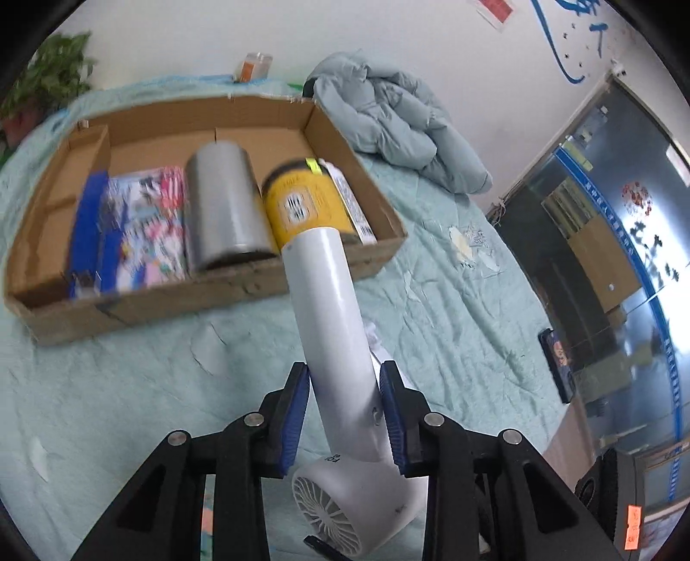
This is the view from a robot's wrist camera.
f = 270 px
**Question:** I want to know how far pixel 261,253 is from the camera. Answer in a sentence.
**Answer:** Along the camera's viewing axis, pixel 261,253 is 21.9 cm out.

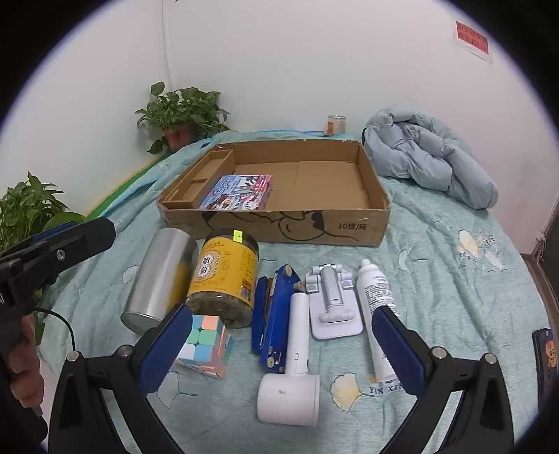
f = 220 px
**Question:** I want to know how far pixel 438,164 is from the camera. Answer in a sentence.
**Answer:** Along the camera's viewing axis, pixel 438,164 is 42.2 cm out.

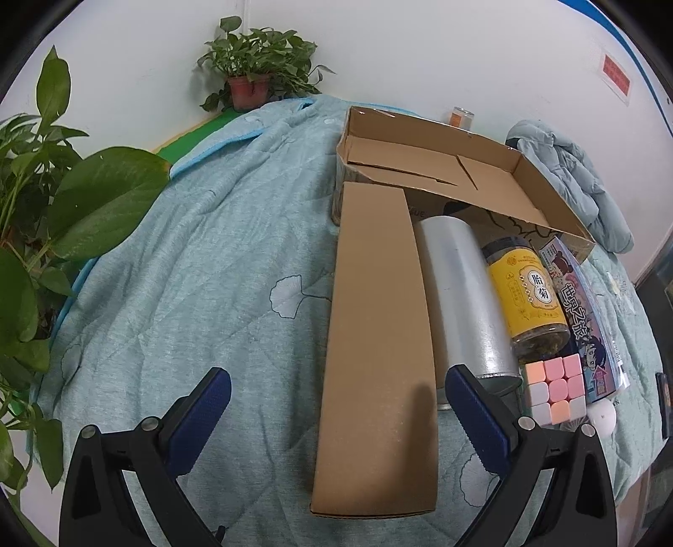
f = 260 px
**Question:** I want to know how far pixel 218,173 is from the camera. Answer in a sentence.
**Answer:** Along the camera's viewing axis, pixel 218,173 is 39.9 cm out.

